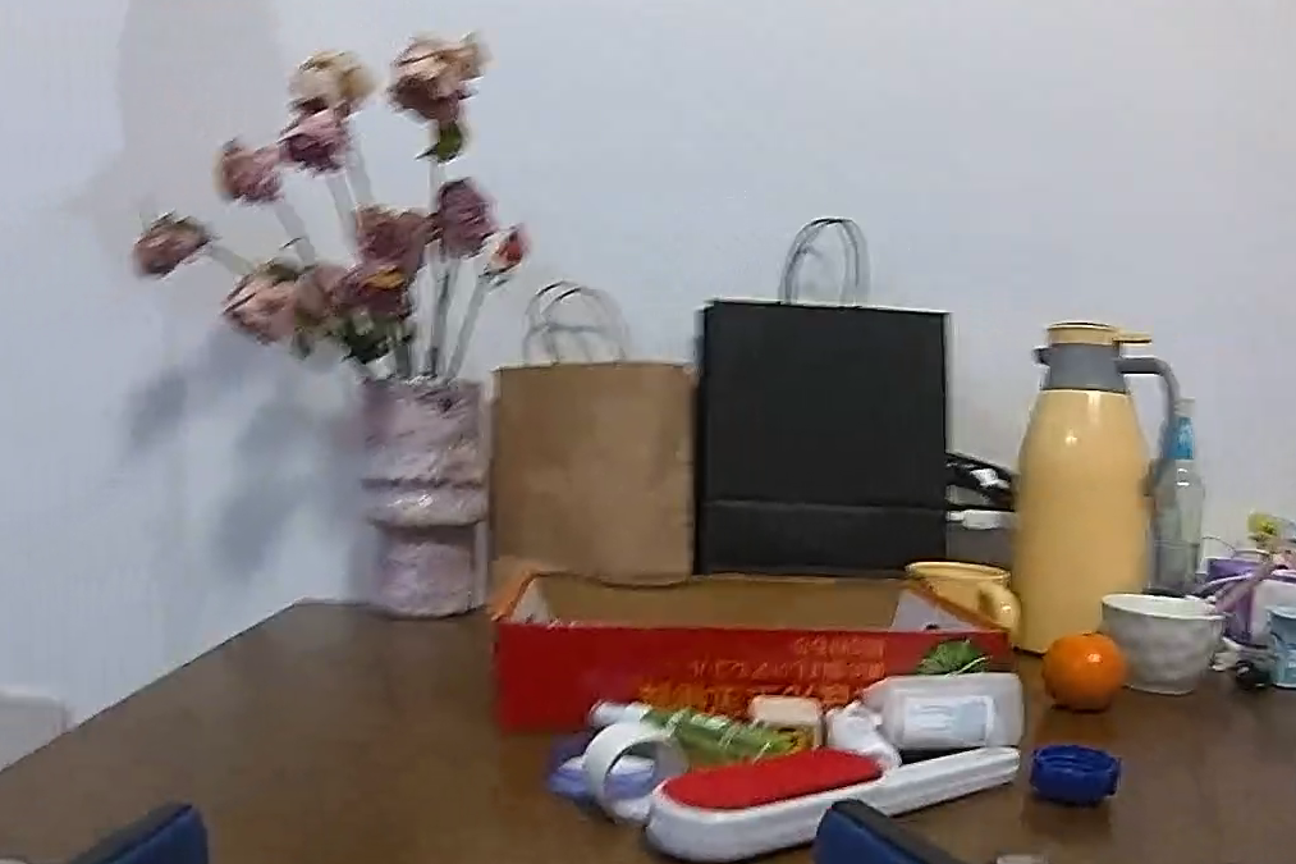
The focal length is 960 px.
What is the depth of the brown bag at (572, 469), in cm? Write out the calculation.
Real size: about 21.2 cm
Endpoints: (491, 469), (691, 471)
Apparent size = sqrt((691 - 491)^2 + (471 - 469)^2) = 200 px
Depth = focal length * real size / apparent size = 960 * 21.2 / 200 = 101.8 cm
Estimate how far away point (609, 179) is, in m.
0.999
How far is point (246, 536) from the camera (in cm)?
109.9
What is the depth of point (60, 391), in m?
1.098
